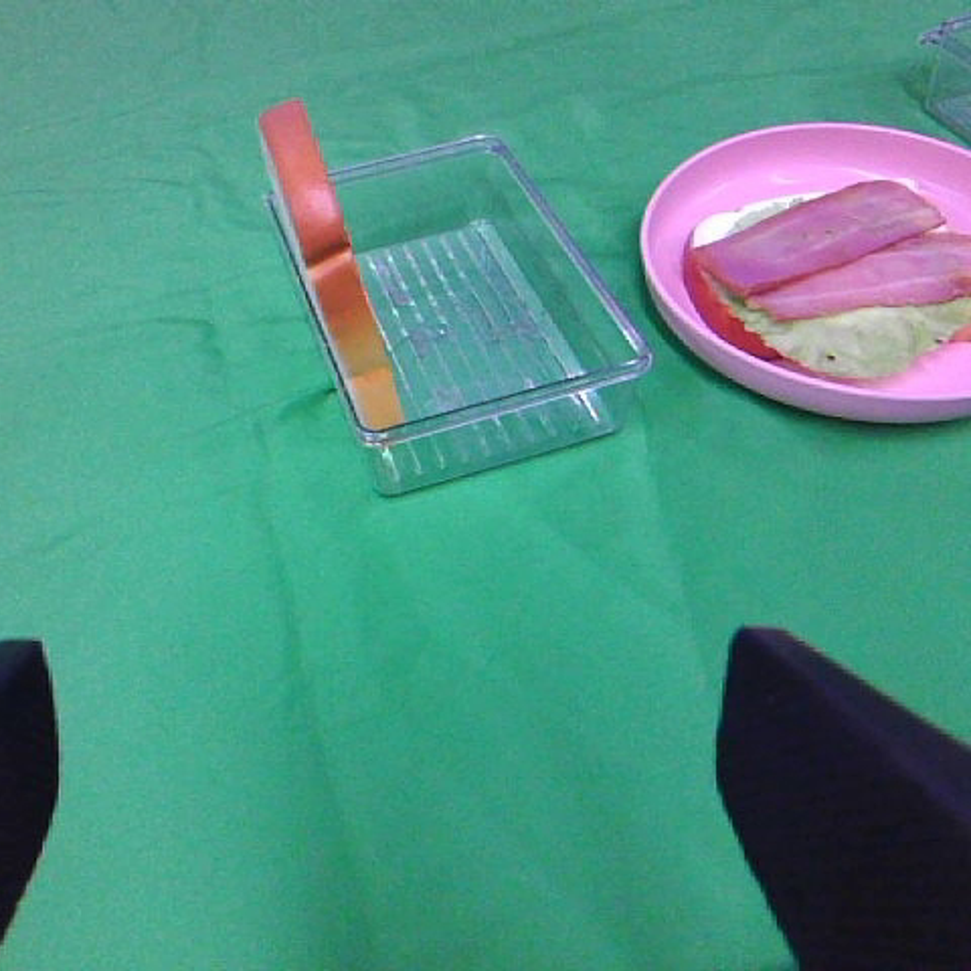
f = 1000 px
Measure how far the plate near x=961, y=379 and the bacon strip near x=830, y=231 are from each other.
roughly 9.3 centimetres
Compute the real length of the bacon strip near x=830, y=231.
Approximately 11.7 centimetres.
